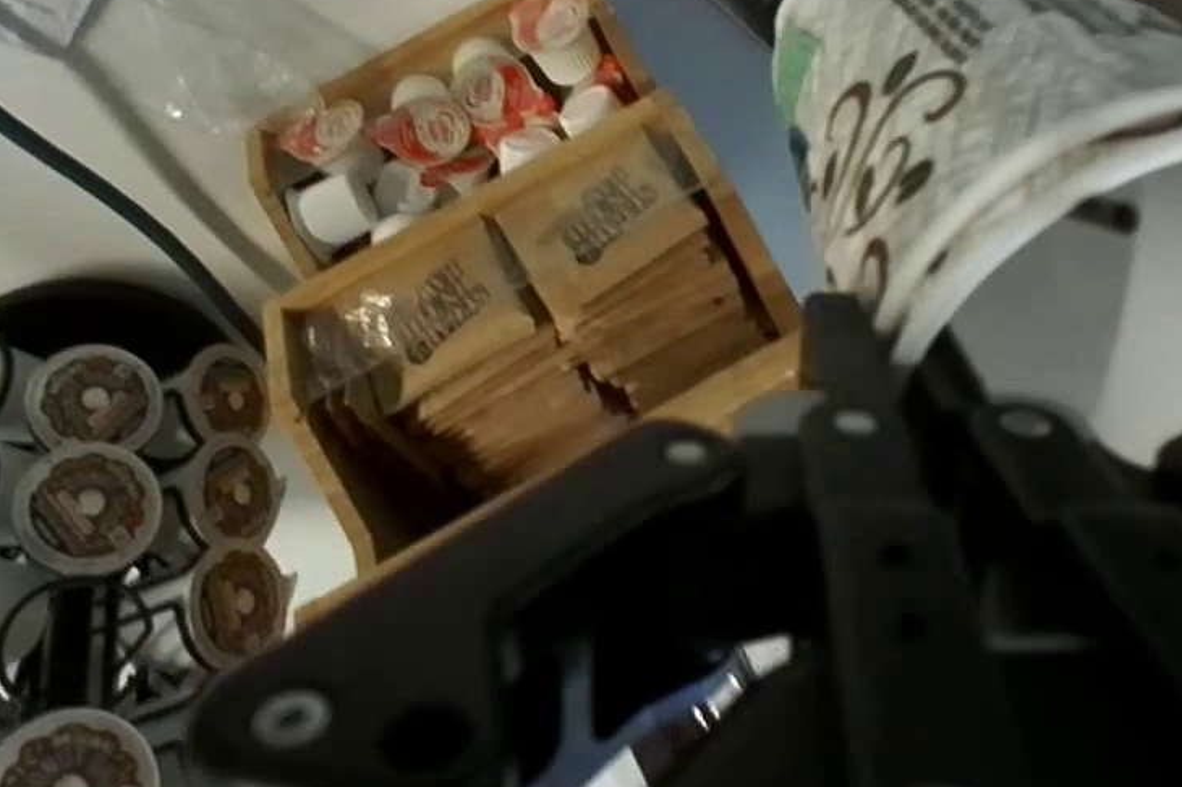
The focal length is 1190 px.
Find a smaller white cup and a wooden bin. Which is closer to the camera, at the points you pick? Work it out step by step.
Smaller white cup: pixel (329, 204), depth ≈ 50.0 cm
Wooden bin: pixel (509, 298), depth ≈ 41.1 cm
Compare the depths: 41.1 < 50.0
Closer to the camera: wooden bin
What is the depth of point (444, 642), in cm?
9.3
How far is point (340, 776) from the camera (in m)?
0.082
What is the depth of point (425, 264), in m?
0.425
